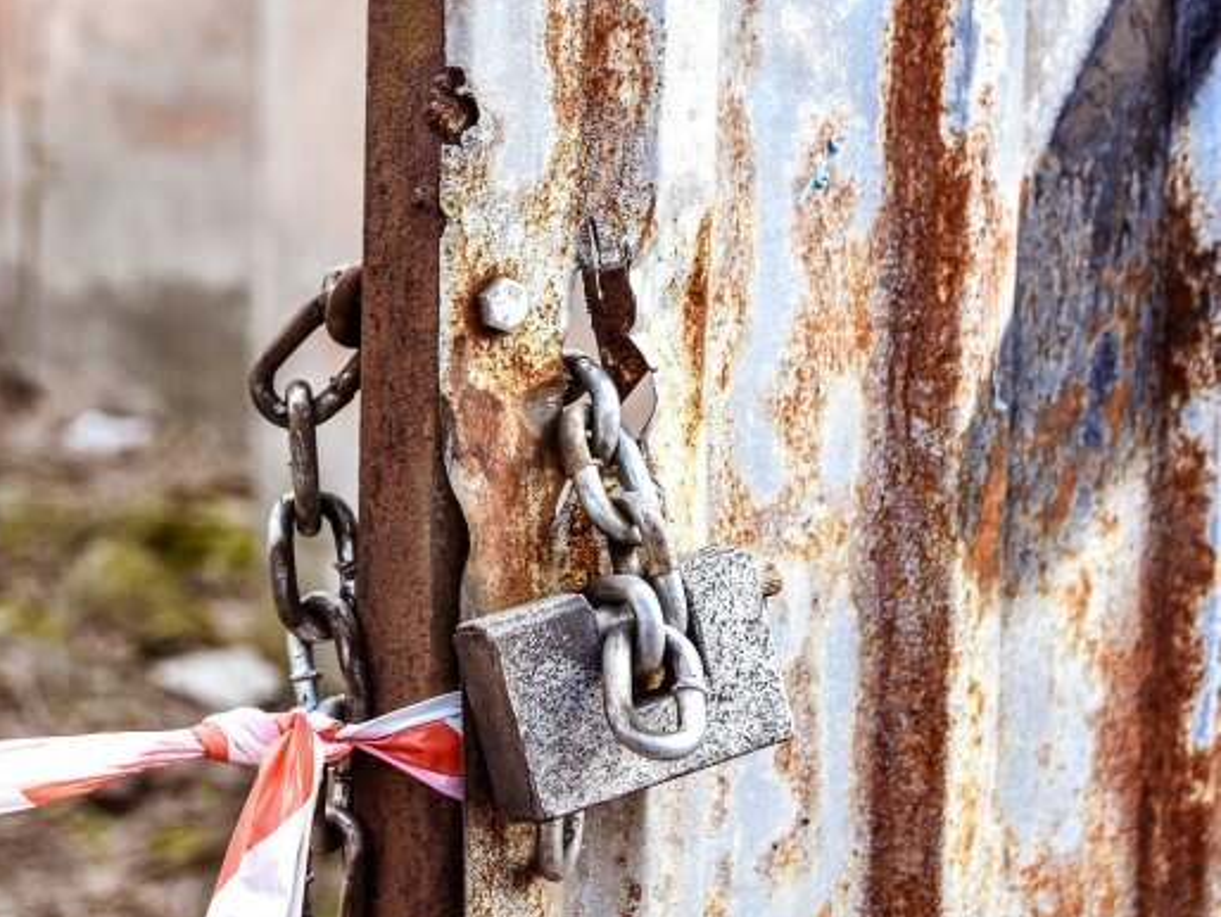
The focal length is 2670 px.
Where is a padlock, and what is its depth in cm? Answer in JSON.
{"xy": [571, 702], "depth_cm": 74.2}
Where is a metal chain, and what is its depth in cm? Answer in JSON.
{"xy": [321, 604], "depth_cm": 76.7}
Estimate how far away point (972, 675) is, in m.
0.816
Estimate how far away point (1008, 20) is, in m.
0.804
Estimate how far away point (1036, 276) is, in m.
0.821
